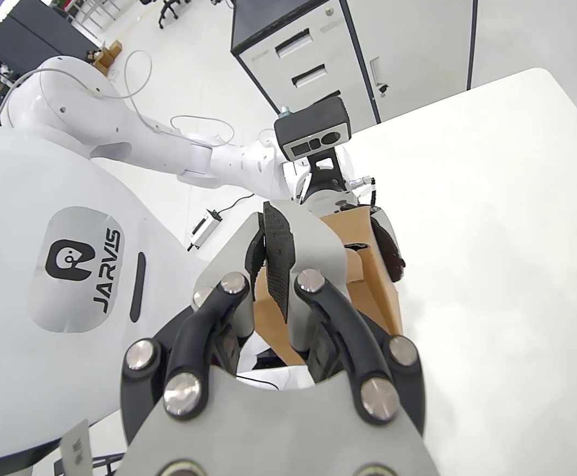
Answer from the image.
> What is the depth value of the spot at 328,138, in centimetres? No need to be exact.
22 cm.
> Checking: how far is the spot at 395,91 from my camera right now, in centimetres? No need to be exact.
101 cm.
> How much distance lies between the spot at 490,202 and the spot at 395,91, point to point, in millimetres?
701 mm.
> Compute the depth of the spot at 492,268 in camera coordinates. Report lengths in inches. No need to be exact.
20 in.
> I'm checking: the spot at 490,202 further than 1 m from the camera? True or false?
False.
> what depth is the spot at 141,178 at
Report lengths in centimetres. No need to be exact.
255 cm.
